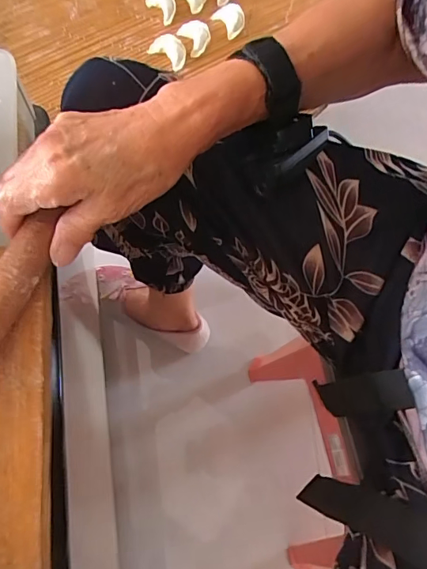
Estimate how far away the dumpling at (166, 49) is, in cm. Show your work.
Edges: (152, 42), (184, 65)
Real size ≈ 6.1 cm
Size in the image = sqrt((184 - 152)^2 + (65 - 42)^2) = 39 px
Focal length ≈ 450 px
Depth = focal length * real size / size in the image = 450 * 6.1 / 39 = 70.4 cm
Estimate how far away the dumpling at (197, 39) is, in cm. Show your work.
Edges: (184, 23), (203, 53)
Real size ≈ 5.5 cm
Size in the image = sqrt((203 - 184)^2 + (53 - 23)^2) = 36 px
Depth = focal length * real size / size in the image = 450 * 5.5 / 36 = 68.8 cm
